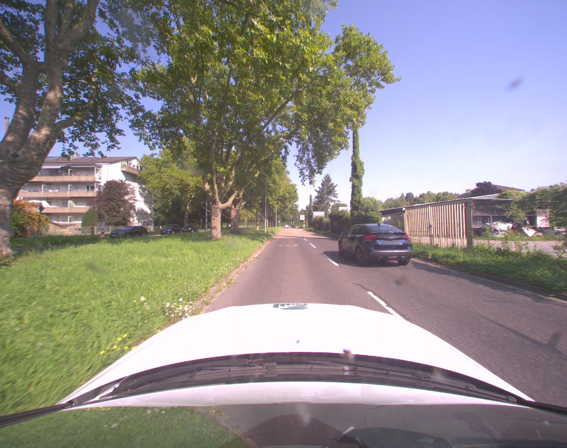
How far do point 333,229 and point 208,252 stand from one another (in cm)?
2258

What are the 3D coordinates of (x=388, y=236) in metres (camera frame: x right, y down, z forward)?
(3.24, 0.43, 6.82)

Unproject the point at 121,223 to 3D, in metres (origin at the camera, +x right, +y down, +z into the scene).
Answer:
(-27.16, 0.06, 34.79)

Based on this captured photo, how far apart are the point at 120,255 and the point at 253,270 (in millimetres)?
4479

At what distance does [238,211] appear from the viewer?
72.3 feet

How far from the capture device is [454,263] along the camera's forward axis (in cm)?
707

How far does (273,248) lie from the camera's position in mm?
13635

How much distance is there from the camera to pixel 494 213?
50.1 ft

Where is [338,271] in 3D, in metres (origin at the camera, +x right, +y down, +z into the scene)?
(1.64, 1.55, 6.86)

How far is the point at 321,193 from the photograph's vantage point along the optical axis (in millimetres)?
73988

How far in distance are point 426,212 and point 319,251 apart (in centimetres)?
554

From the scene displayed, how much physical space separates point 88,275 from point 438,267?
378 inches

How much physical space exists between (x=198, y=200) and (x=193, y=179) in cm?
2084

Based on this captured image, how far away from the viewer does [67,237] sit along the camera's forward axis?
18.7 meters

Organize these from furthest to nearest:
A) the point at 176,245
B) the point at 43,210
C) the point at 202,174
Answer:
the point at 43,210 → the point at 202,174 → the point at 176,245

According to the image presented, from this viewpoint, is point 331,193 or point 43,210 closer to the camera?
point 43,210

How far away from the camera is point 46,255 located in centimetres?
650

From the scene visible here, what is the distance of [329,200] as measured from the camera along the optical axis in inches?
2814

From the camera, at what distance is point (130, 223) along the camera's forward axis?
3739 centimetres

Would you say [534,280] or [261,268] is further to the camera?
[261,268]

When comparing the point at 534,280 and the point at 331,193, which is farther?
the point at 331,193

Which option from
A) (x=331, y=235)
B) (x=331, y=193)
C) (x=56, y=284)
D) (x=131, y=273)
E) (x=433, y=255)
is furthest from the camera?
(x=331, y=193)

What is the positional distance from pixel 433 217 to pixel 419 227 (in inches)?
46.0
